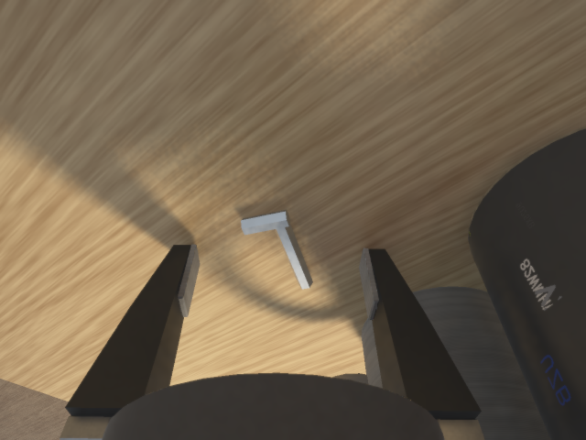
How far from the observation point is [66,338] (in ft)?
0.655

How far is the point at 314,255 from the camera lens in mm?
154

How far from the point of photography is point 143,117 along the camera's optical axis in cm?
11.4

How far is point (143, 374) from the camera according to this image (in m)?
0.103

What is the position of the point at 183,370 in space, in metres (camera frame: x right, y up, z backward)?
(-0.062, -0.085, -0.223)

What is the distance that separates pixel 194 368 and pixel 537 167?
19.3cm

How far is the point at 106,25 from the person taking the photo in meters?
0.097

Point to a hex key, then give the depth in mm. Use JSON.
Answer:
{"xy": [286, 239], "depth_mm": 140}

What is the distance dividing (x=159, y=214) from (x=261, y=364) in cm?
11.5

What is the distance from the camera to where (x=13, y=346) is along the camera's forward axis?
0.674 feet

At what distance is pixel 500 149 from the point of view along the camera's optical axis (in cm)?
12.0

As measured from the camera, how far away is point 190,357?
21.2 cm

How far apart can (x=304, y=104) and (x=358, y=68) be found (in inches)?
0.69

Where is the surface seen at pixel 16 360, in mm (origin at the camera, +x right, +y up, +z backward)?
(-153, -78, -216)
